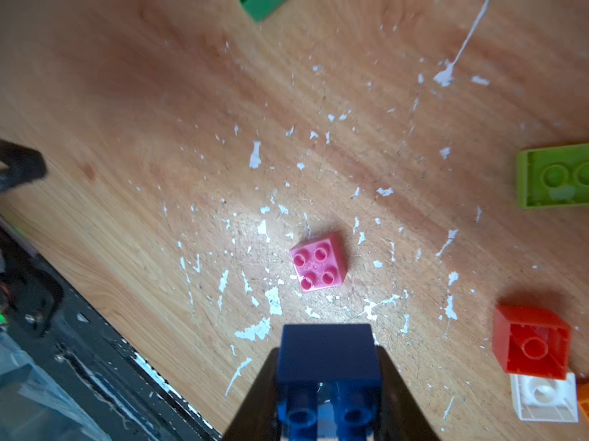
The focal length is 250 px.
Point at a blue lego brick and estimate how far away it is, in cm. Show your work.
Position in the image: (329, 368)
Edge pixels: (276, 385), (380, 385)
Size in the image = 380 - 276 = 104 px
Real size ~ 3.0 cm
Distance = focal length * real size / size in the image = 250 * 3.0 / 104 = 7.2 cm
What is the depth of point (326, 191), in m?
0.186
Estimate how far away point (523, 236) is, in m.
0.160
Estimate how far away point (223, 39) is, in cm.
18.8
